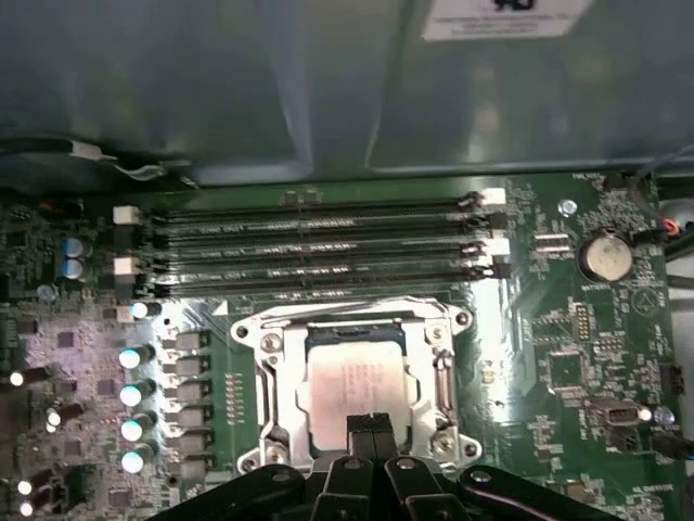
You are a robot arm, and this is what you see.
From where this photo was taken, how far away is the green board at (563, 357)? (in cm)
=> 18.8cm
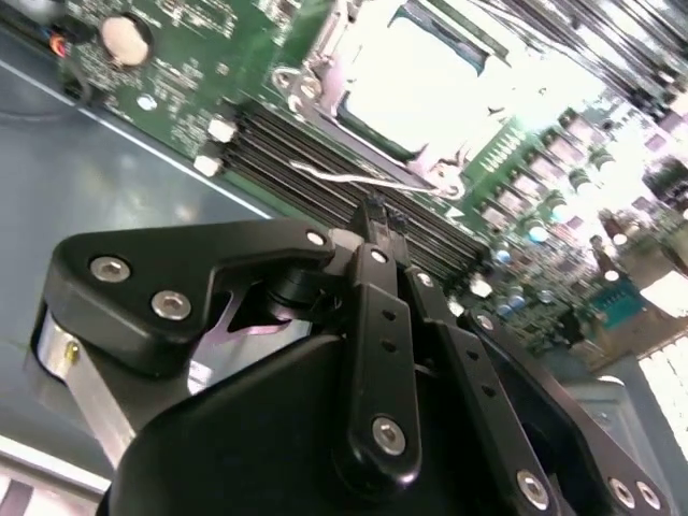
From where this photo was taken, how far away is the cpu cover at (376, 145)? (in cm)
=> 19.4cm
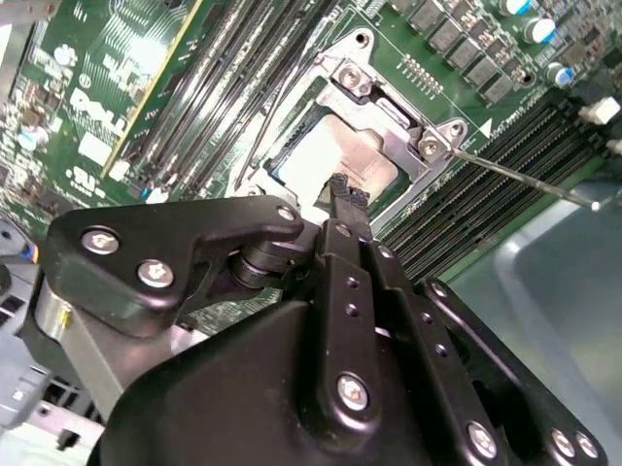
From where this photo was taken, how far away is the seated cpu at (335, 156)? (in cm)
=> 17.0cm
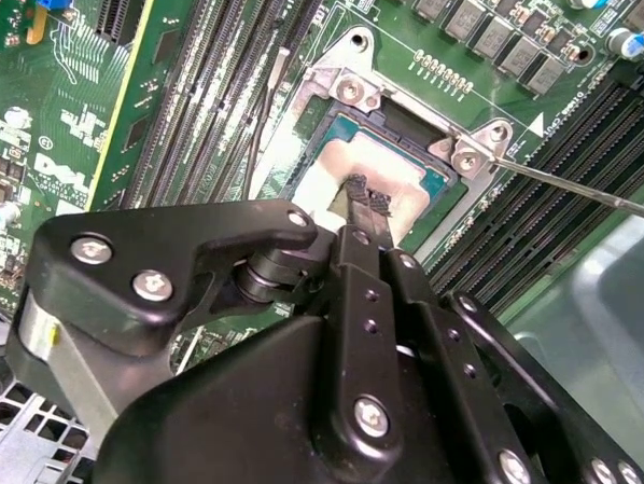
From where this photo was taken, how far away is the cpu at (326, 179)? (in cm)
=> 15.0cm
